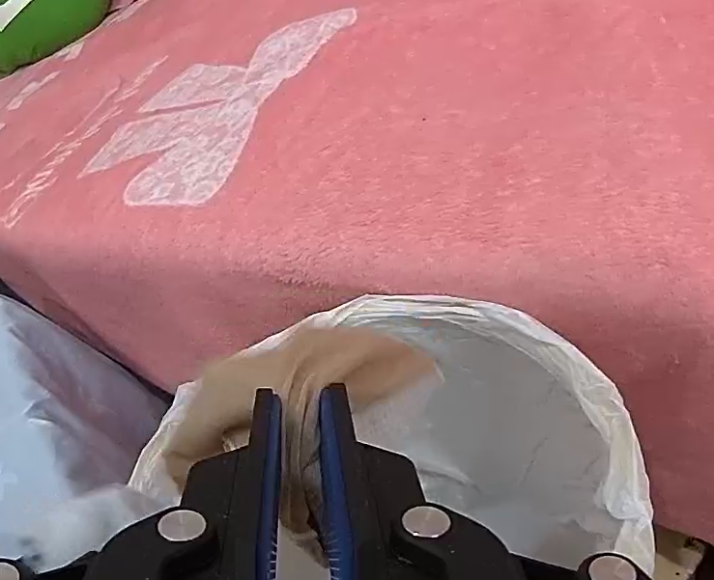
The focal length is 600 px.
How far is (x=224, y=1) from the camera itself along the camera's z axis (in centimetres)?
71.5

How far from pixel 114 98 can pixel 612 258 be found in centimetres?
60.5

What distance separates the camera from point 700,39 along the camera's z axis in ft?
1.007

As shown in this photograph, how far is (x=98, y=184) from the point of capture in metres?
0.482

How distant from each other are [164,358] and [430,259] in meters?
0.324

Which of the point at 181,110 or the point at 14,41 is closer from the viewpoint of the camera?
the point at 181,110

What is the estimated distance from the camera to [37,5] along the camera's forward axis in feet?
3.305

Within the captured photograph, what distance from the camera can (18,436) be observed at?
1.239ft

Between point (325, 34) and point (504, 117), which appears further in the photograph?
point (325, 34)

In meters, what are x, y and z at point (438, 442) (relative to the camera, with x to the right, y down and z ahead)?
(0.054, 0.099, 0.379)

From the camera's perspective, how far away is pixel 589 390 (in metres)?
0.232

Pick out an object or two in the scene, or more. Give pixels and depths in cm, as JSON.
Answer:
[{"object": "green tick pillow", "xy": [35, 9], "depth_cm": 100.9}, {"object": "white bag", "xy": [585, 390], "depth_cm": 23.3}, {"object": "blurred beige stocking", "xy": [296, 375], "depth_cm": 13.0}]

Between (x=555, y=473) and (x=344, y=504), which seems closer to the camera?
(x=344, y=504)

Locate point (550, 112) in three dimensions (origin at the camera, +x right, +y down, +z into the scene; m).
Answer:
(0.113, -0.100, 0.322)

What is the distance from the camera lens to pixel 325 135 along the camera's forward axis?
40.1 centimetres

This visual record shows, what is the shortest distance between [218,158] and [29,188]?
28.1 cm

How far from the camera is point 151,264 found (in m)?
0.413

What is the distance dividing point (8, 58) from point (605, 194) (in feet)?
4.112
